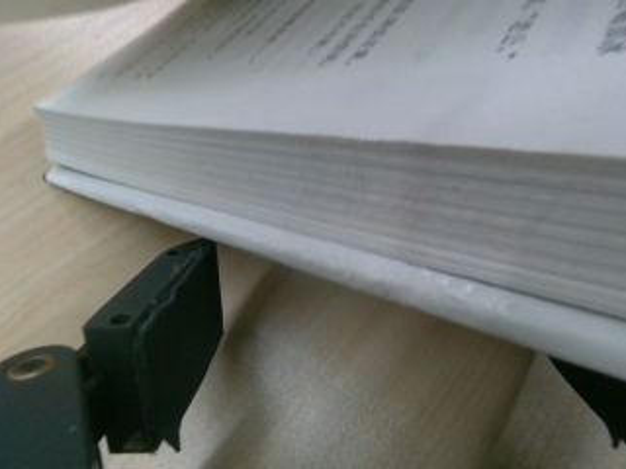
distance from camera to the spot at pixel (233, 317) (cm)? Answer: ~11.5 centimetres
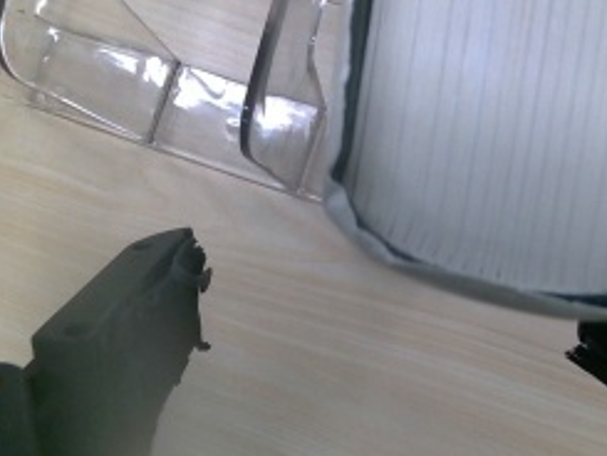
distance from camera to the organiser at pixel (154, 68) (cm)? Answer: ~28.8 centimetres
